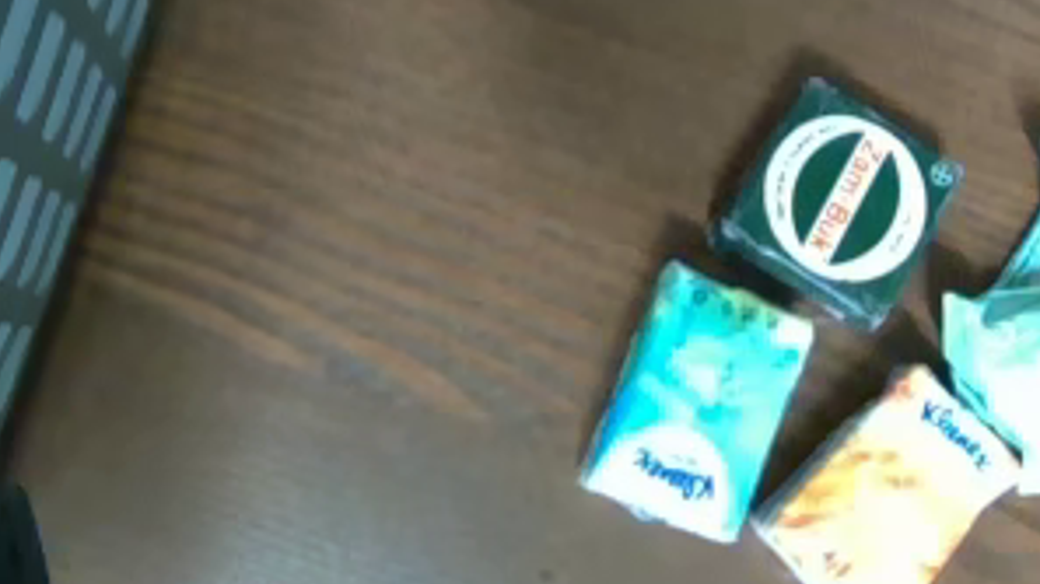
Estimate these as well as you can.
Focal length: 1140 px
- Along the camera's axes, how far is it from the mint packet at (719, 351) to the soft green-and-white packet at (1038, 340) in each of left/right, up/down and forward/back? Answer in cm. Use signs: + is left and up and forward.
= -10.3, +0.2, +0.5
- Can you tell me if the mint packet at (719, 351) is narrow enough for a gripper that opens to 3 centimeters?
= no
